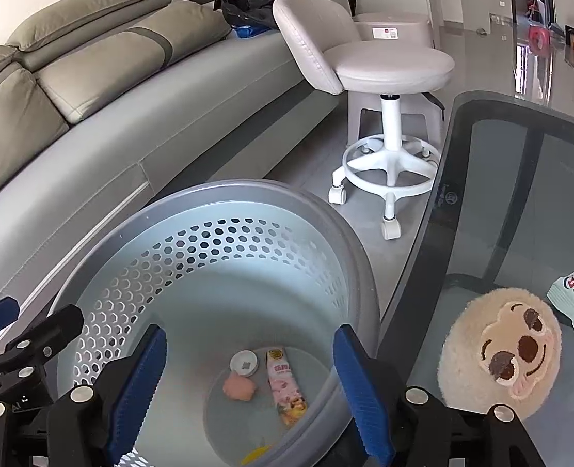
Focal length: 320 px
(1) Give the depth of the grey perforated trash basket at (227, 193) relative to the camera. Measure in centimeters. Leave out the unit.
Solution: 27.3
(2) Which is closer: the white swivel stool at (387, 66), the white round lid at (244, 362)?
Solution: white round lid
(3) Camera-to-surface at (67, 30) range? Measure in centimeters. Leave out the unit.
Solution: 80.2
